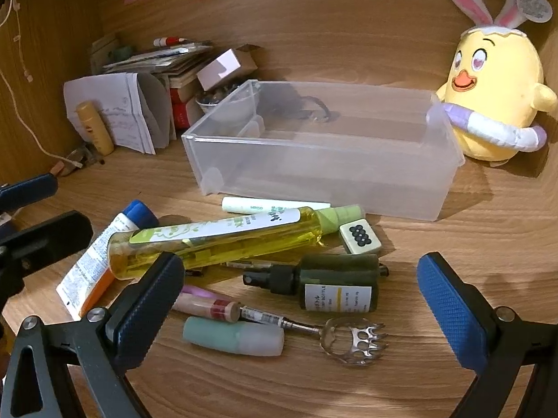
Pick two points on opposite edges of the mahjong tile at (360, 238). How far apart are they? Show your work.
Physical span ≈ 2.9 cm
Opposite edges: (343, 245), (375, 233)
Span in pixels = √((375 − 343)² + (245 − 233)²) = 34 px
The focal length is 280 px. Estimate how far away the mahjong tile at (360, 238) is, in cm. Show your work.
Distance = focal length × physical span / span in pixels = 280 × 2.9 / 34 = 23.9 cm
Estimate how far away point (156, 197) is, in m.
0.30
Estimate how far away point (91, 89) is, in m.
0.34
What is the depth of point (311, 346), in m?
0.16
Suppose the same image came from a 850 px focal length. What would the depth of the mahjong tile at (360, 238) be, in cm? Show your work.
Distance = focal length × physical span / span in pixels = 850 × 2.9 / 34 = 72.5 cm
